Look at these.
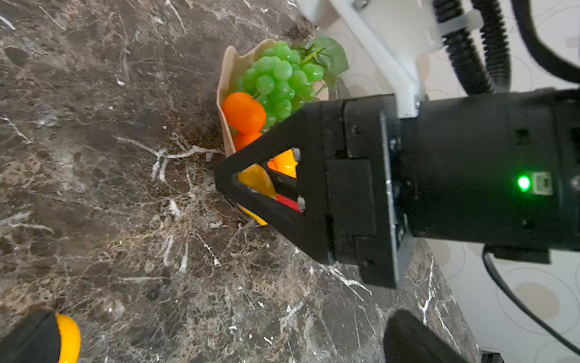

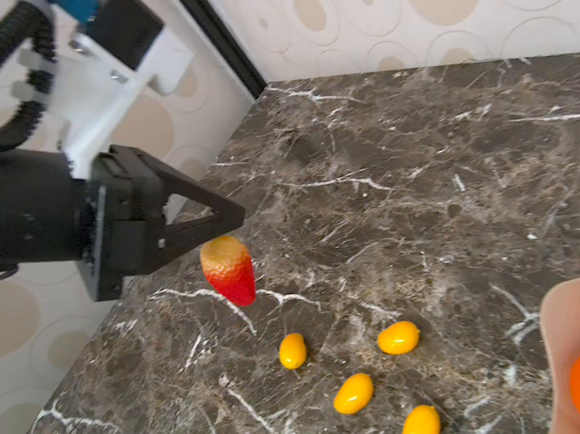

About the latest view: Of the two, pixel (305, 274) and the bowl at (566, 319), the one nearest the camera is the bowl at (566, 319).
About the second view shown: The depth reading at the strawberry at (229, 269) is 12 in.
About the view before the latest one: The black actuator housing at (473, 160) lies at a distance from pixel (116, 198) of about 9 in.
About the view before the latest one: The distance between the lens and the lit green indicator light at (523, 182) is 5 in.
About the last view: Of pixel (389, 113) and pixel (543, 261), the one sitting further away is pixel (389, 113).
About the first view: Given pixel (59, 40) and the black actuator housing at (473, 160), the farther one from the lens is pixel (59, 40).
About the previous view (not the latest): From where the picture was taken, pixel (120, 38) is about 12 in away.
